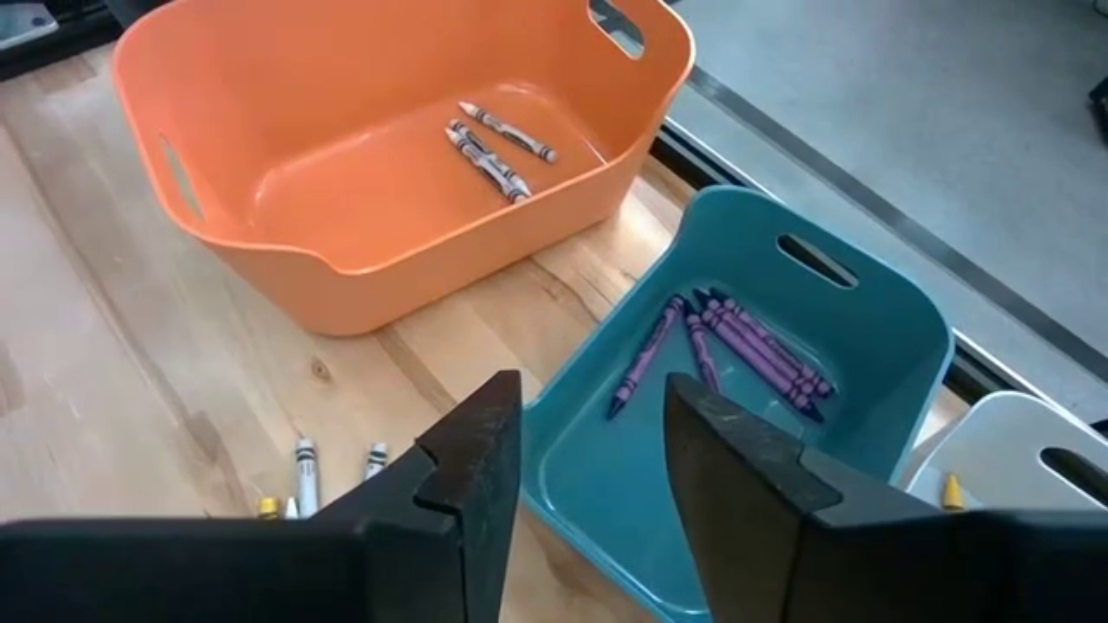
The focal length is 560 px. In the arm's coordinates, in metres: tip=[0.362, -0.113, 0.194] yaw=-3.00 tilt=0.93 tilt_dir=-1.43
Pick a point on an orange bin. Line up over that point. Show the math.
Orange bin: at (289, 96)
Spot straight below the gripper: (577, 534)
Offset right in the picture ≈ -0.183 m
Offset up in the picture ≈ 0.269 m
Picture right, in the arm's axes = (cos(yaw), sin(yaw)) = (cos(-3.00), sin(-3.00)) = (-0.990, -0.141)
Picture up, in the arm's axes = (-sin(yaw), cos(yaw)) = (0.141, -0.990)
Move = offset right × picture right + offset up × picture up = -0.183 × (-0.990, -0.141) + 0.269 × (0.141, -0.990) = (0.219, -0.241) m
Goal = tip + move = (0.362, -0.113) + (0.219, -0.241) = (0.581, -0.354) m
Distance to move = √(0.219² + (-0.241)²) = 0.326 m
Lined up before moving (within 0.02 m)? 0.326 ≥ 0.02, so no
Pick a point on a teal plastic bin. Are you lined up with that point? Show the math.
Teal plastic bin: at (852, 317)
Spot straight below the gripper: (577, 534)
Offset right in the picture ≈ 0.154 m
Offset up in the picture ≈ 0.118 m
Picture right, in the arm's axes = (cos(yaw), sin(yaw)) = (cos(-3.00), sin(-3.00)) = (-0.990, -0.141)
Picture up, in the arm's axes = (-sin(yaw), cos(yaw)) = (0.141, -0.990)
Move = offset right × picture right + offset up × picture up = 0.154 × (-0.990, -0.141) + 0.118 × (0.141, -0.990) = (-0.136, -0.139) m
Goal = tip + move = (0.362, -0.113) + (-0.136, -0.139) = (0.226, -0.252) m
Distance to move = √((-0.136)² + (-0.139)²) = 0.194 m
Lined up (within 0.02 m)? 0.194 ≥ 0.02, so no
